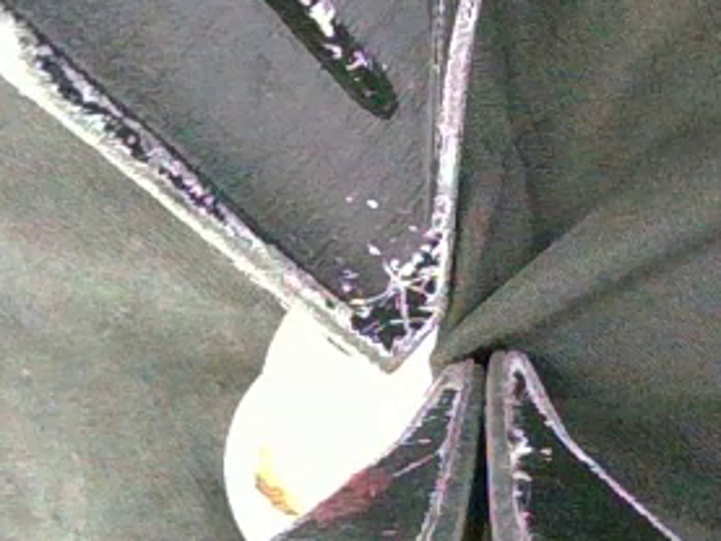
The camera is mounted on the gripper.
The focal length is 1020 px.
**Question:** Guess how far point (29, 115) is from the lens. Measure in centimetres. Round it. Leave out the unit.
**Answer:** 19

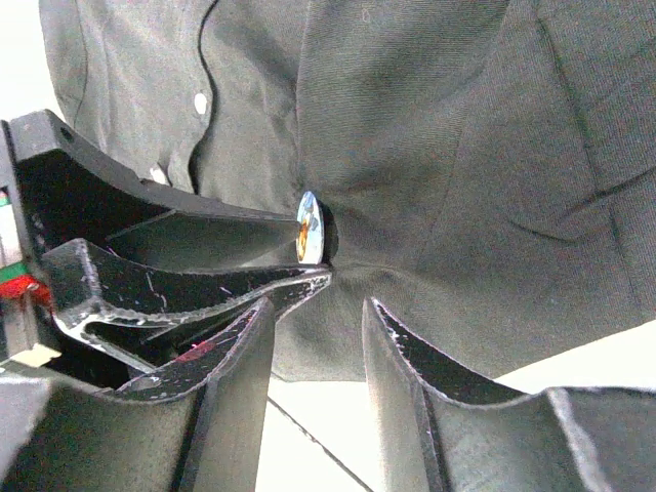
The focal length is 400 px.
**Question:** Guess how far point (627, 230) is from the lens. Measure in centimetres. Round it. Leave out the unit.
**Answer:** 11

